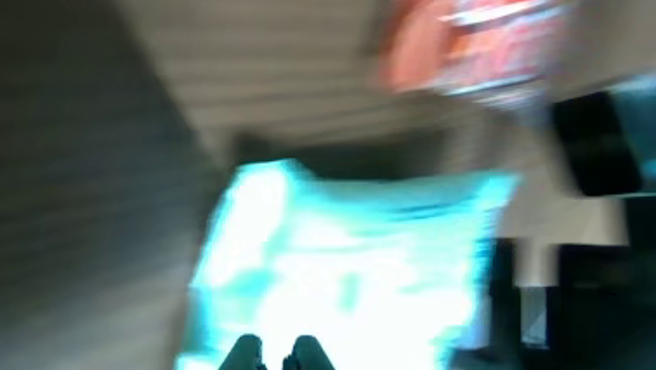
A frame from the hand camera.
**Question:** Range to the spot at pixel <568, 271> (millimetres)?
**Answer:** Estimated at 246 mm.

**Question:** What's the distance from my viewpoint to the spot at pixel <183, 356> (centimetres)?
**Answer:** 13 cm, roughly.

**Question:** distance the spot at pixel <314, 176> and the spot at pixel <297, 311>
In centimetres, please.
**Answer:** I'd say 3 cm.

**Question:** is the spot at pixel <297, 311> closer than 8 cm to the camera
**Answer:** No.

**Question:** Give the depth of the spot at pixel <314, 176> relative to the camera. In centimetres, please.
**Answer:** It's roughly 15 cm from the lens.

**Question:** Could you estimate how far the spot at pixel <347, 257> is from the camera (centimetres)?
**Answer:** The depth is 14 cm.

